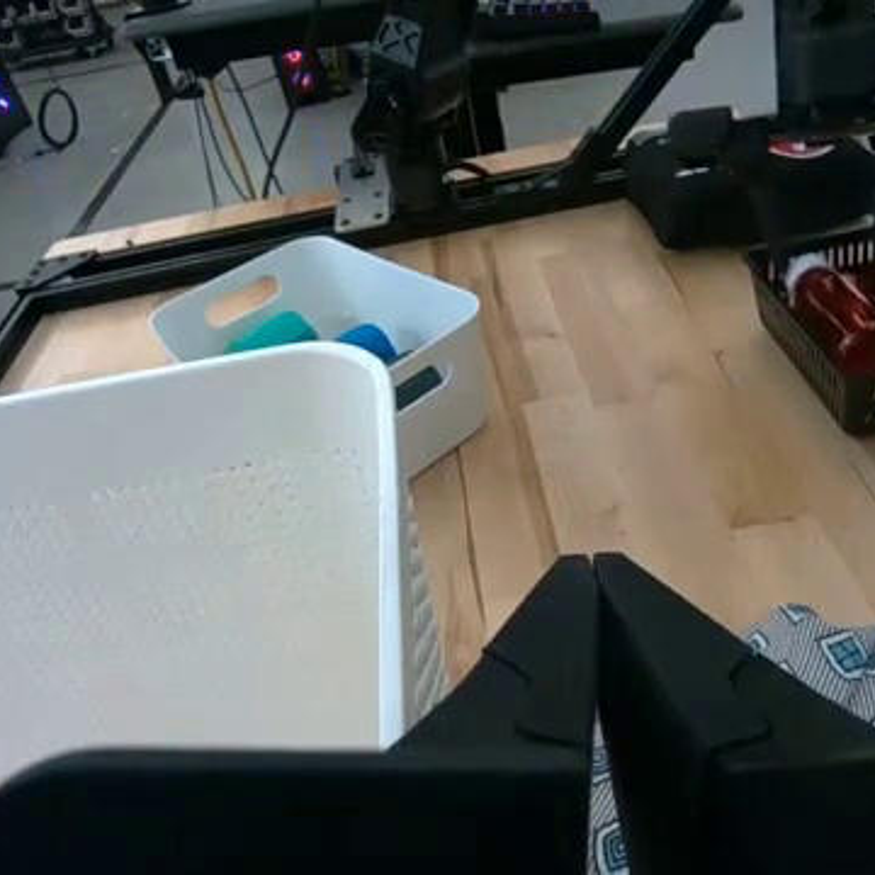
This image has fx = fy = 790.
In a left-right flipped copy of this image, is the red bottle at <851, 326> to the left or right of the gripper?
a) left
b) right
a
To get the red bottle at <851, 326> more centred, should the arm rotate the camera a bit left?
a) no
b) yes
a
